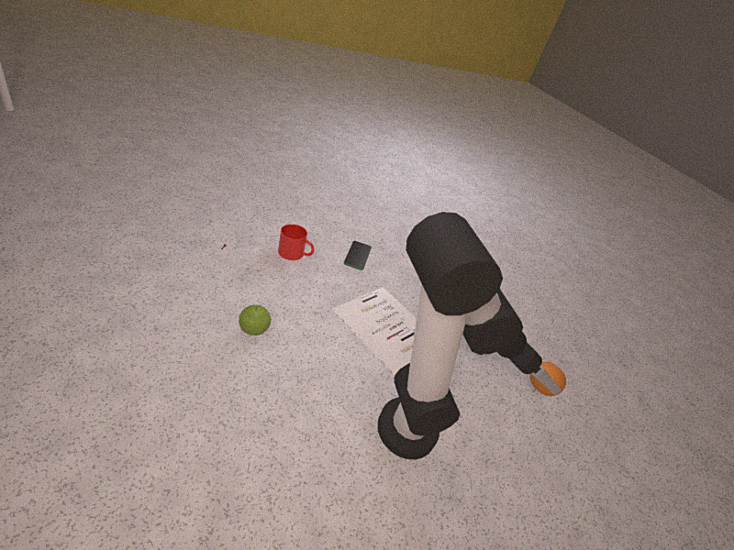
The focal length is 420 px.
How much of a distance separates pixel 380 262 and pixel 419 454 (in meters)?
0.692

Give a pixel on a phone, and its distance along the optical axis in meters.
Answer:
(357,255), 1.424 meters

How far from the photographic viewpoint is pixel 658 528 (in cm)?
93.4

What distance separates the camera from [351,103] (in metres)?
2.650

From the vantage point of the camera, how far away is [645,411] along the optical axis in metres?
1.203

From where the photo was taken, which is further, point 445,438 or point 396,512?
point 445,438

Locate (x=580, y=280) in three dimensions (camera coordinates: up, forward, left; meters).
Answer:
(-0.024, 1.668, -0.854)

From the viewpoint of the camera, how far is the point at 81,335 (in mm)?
950

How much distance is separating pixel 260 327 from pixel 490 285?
0.633 meters

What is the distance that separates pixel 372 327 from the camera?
119.3 centimetres

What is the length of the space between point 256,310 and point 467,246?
63.6 centimetres

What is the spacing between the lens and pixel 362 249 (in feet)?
4.776

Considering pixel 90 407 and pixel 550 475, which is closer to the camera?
pixel 90 407

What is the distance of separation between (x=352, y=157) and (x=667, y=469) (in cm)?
167.2

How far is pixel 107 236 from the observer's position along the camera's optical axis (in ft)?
3.985

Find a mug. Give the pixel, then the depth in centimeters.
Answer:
(291,246), 129.4 centimeters

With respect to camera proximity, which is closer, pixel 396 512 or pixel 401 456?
pixel 396 512

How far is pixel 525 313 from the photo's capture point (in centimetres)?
141.6

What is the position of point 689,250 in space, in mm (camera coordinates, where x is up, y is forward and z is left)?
(126, 2165, -1675)
